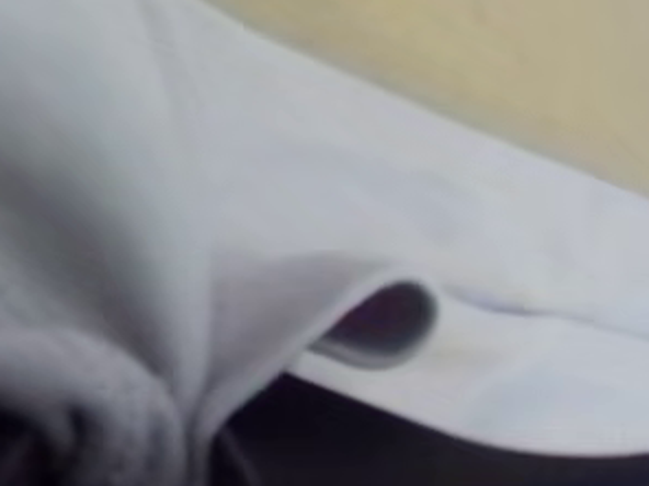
- Find the depth of the spot at pixel (494, 55). Answer in inches. Round it. Format: JSON
- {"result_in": 12}
- Tell me how far into the scene the spot at pixel (222, 20) sits, measured from the camera. Answer in inches. Round it. Format: JSON
- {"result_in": 8}
- which is deeper the spot at pixel (380, 68) or the spot at pixel (253, 165)
Format: JSON
- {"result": "spot at pixel (380, 68)"}
